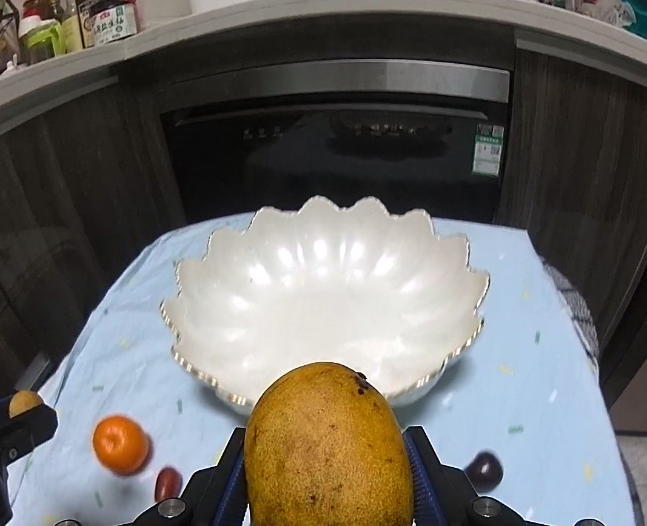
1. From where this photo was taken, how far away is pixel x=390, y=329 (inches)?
13.4 in or so.
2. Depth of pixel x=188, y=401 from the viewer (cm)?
It's 29.4 cm away.
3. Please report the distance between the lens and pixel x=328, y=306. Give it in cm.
Maybe 37.3 cm.
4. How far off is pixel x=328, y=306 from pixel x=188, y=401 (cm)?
About 16.4 cm.
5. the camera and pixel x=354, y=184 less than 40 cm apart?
No
